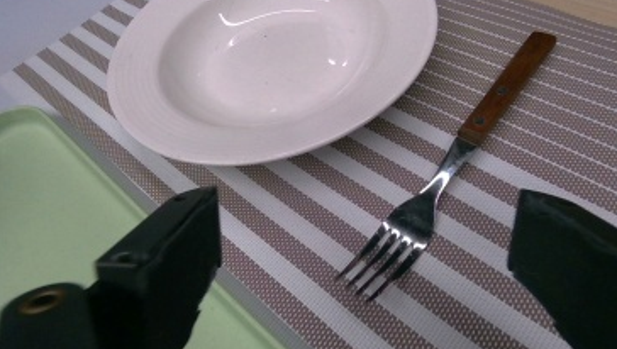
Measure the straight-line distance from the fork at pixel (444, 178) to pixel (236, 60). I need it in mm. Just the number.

170

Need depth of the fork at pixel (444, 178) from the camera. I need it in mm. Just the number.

193

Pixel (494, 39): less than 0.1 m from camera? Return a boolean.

False

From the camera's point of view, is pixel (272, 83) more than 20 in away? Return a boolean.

False

